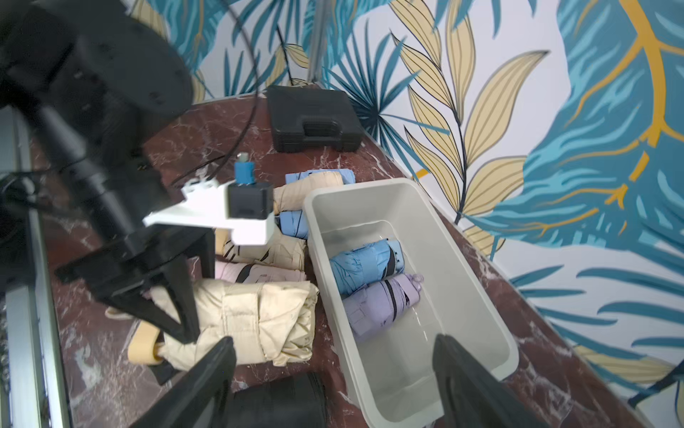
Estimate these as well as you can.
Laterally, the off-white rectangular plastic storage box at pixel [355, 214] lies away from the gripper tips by 3.2 cm to the right.
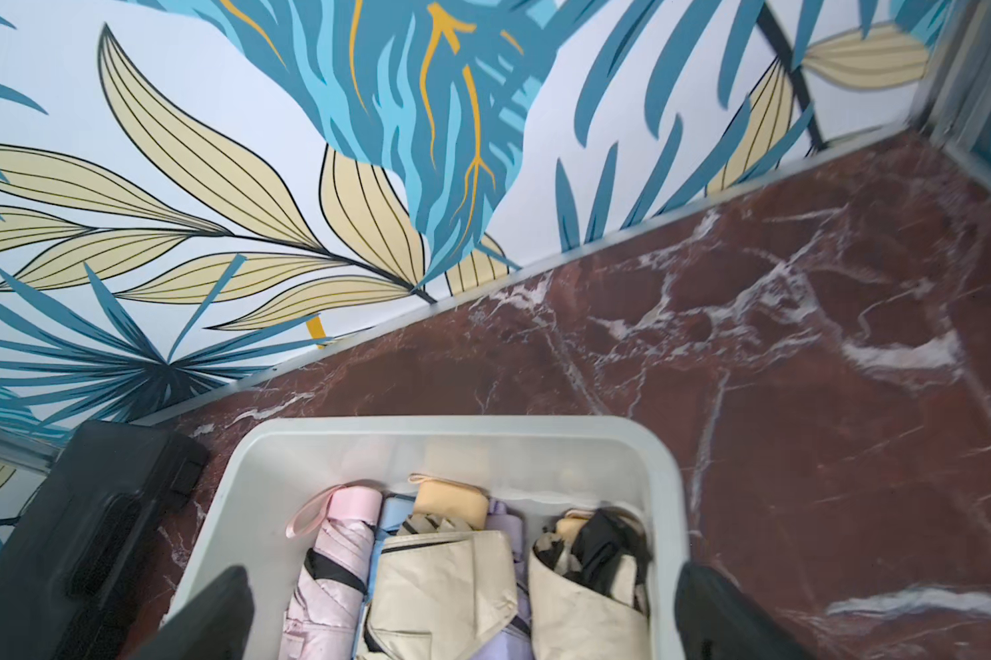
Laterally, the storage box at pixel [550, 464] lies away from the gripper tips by 5.0 cm to the right.
